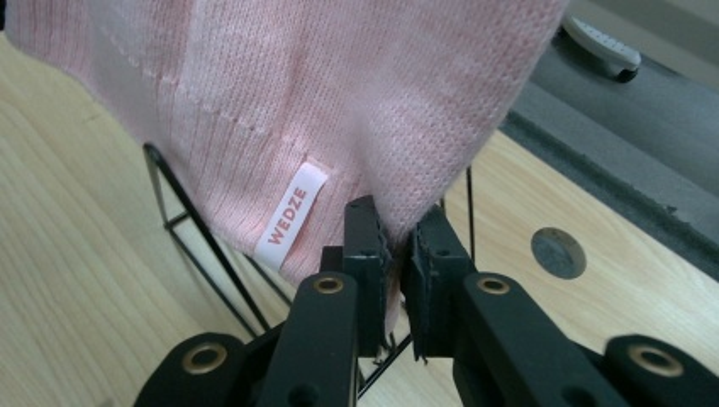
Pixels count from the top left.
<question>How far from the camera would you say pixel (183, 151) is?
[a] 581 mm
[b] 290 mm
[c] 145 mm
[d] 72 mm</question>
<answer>c</answer>
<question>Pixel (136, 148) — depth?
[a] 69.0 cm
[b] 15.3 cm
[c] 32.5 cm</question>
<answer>c</answer>
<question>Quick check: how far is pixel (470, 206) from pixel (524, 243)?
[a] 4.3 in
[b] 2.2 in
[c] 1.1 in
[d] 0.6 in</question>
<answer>b</answer>
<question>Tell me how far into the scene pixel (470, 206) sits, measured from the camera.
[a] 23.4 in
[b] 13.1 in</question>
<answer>b</answer>
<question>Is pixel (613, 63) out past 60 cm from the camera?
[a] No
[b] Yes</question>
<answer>b</answer>
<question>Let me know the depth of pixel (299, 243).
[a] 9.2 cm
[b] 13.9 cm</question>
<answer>b</answer>
